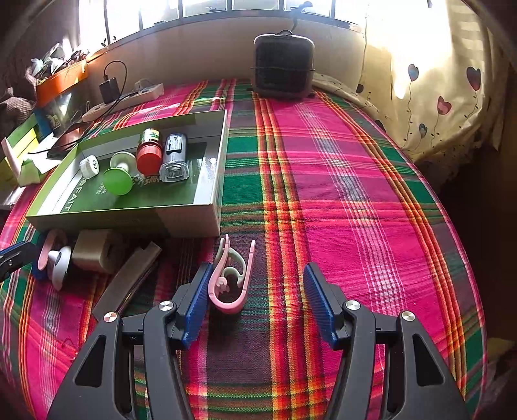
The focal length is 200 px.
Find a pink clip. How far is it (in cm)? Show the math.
Position in the image: (218, 285)
Opposite edges: (213, 271), (249, 278)
Size in pixels = sqrt((249 - 213)^2 + (278 - 271)^2) = 37 px
True size: about 2.1 cm
Distance = focal length * true size / size in pixels = 200 * 2.1 / 37 = 11.4 cm
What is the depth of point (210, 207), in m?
0.115
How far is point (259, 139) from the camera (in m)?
0.224
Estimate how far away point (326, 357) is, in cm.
8.9
